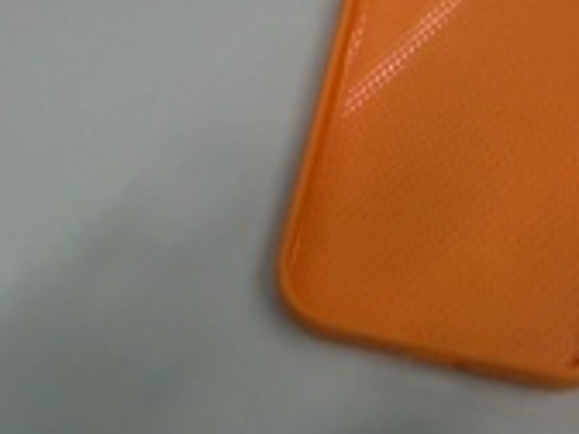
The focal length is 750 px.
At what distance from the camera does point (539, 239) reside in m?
0.17

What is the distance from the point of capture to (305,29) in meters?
0.20

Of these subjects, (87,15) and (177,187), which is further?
(87,15)

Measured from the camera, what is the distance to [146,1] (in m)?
0.21

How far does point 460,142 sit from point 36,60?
0.388 ft

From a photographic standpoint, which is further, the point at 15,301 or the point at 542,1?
the point at 542,1

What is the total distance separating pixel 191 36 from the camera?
0.676 feet

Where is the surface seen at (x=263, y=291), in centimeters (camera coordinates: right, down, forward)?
(-0.6, 1.7, 17.4)

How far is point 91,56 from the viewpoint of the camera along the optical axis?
0.675 feet

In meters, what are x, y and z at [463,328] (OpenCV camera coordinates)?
(0.038, 0.024, 0.166)

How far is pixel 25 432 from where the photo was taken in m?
0.17

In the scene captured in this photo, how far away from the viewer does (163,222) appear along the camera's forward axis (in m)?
0.18

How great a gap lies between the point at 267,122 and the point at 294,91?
0.038 ft

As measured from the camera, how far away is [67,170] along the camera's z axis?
19.1 cm

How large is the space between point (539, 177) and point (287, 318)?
2.68 inches

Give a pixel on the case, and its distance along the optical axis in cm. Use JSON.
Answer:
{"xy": [477, 125], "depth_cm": 18.7}

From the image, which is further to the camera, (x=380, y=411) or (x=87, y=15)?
(x=87, y=15)

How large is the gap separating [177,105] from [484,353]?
98 millimetres
